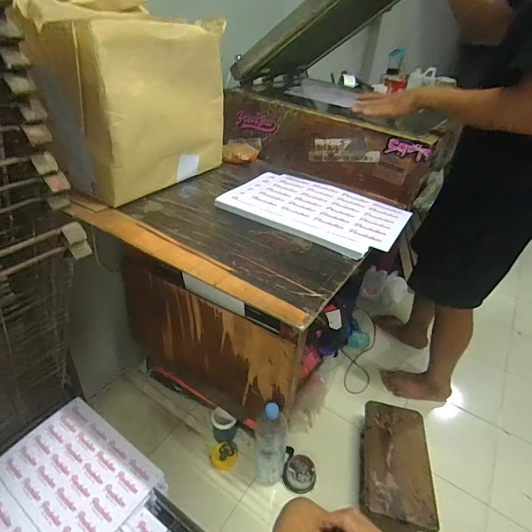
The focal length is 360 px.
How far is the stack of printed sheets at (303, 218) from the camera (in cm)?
76.8
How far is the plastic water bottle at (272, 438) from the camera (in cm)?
96.7
